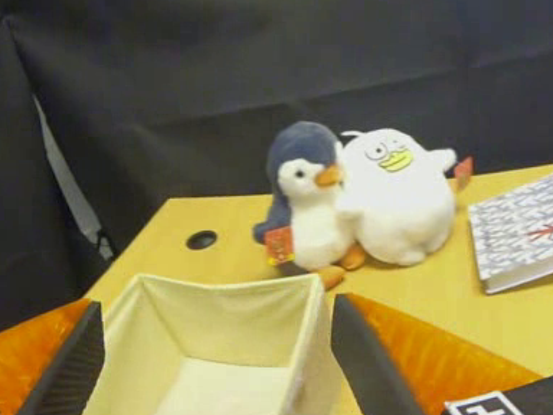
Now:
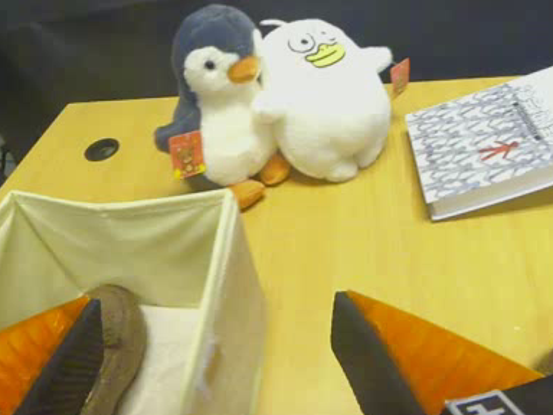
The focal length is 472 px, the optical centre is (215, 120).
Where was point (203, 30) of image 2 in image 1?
[294, 145]
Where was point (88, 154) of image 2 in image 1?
[189, 243]
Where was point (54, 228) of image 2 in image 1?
[173, 303]
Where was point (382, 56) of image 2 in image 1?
[446, 157]
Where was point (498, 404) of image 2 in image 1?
on the gripper
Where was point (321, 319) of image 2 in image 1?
hidden
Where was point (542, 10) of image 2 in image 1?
out of view
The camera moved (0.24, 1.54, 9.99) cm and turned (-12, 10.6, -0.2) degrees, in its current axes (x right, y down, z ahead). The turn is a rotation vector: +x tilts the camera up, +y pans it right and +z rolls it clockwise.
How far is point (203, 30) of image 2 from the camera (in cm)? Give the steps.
In image 1: (294, 145)
Lens distortion: too large to triangulate
Estimated depth ≈ 46.7 cm
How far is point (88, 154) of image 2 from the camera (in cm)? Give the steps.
In image 1: (189, 243)
Lens distortion: too large to triangulate
Estimated depth ≈ 68.8 cm
